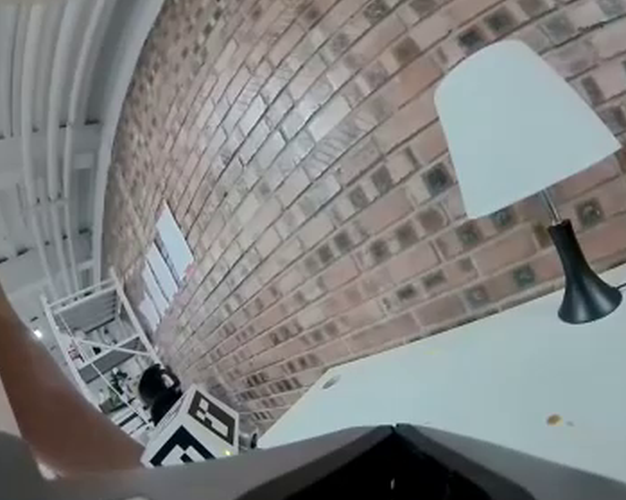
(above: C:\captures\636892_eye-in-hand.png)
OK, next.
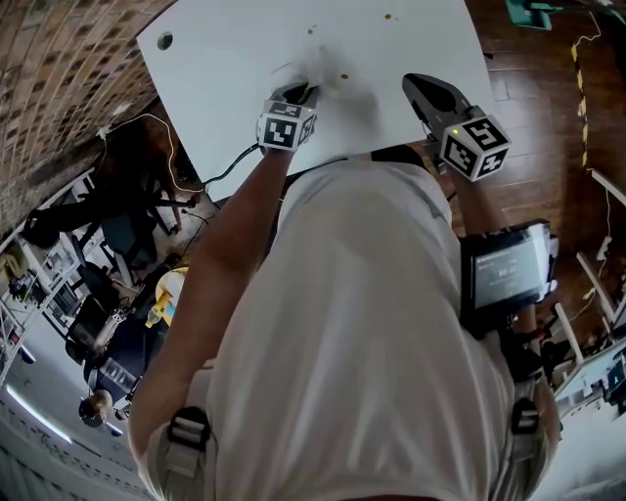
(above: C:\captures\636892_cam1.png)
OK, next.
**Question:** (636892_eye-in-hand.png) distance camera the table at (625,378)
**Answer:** 11.8cm

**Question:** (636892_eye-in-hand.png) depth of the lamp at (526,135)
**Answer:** 20.7cm

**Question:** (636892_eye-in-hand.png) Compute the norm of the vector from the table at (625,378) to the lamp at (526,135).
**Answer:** 26.2cm

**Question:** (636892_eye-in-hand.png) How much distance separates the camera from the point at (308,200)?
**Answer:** 68.4cm

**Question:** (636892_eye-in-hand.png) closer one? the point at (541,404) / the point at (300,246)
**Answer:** the point at (541,404)

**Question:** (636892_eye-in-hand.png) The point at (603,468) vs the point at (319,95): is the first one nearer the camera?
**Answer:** yep

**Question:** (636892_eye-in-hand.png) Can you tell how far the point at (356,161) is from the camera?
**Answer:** 57.3cm

